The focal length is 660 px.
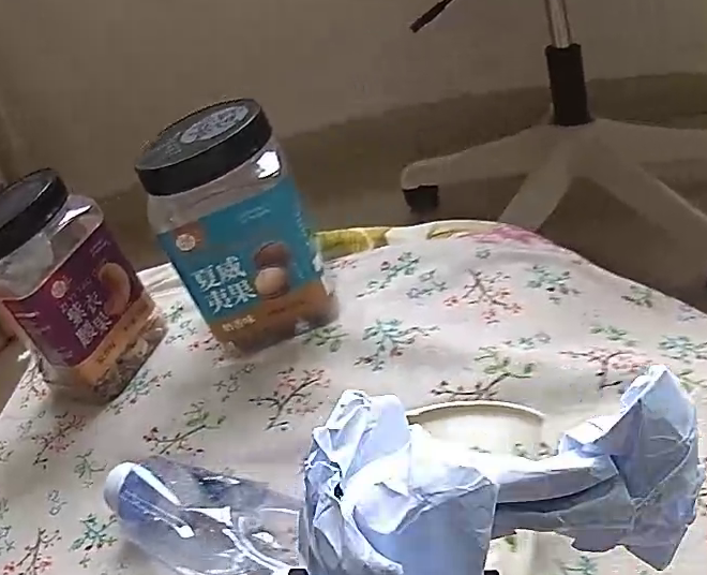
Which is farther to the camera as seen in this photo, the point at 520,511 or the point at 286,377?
the point at 286,377

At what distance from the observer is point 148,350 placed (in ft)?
1.699

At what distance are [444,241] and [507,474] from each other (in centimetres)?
40.4

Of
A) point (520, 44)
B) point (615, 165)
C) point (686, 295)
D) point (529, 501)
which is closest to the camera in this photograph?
point (529, 501)

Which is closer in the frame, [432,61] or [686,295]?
[686,295]

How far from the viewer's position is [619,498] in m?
0.110

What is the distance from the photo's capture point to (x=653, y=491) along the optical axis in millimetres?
110

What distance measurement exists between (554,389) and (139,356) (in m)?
0.322

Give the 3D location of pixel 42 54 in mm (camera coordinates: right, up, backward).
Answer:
(-645, 518, -1225)

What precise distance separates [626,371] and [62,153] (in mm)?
1334

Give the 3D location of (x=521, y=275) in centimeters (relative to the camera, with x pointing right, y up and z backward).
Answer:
(11.9, 1.1, -46.6)

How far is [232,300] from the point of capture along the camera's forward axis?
1.480 feet

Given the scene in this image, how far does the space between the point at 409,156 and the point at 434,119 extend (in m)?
0.090

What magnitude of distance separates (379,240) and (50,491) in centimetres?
31.8

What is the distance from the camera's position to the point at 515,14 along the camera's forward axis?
3.849 ft

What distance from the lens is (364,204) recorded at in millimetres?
1202

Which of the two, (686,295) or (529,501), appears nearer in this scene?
(529,501)

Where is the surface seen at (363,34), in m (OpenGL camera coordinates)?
(0.013, 0.495, -1.225)

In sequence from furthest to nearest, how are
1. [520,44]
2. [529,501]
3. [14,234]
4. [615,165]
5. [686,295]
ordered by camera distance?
1. [520,44]
2. [615,165]
3. [686,295]
4. [14,234]
5. [529,501]

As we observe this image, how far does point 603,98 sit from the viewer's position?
1.230 metres

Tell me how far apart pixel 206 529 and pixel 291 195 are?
0.220 meters

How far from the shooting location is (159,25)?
1.213 m

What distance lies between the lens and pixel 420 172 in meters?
1.074
